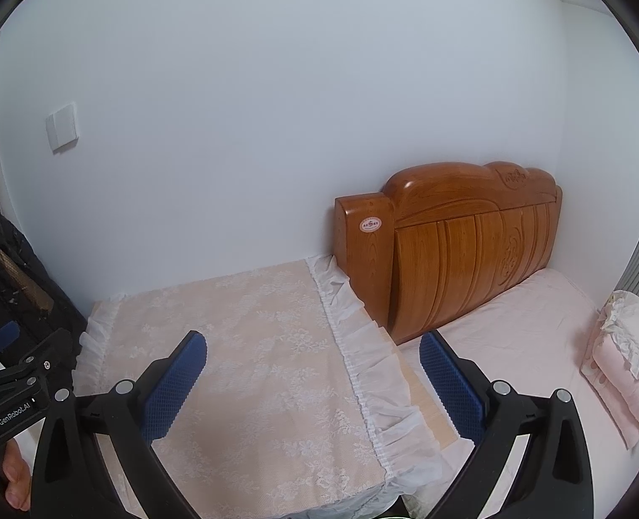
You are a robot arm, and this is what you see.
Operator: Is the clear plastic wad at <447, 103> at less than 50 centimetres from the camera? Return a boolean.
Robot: no clear plastic wad in view
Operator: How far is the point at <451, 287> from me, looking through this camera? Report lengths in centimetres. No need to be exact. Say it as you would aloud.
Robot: seventy-seven centimetres
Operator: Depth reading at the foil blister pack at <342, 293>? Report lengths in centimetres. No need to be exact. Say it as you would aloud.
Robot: not in this picture
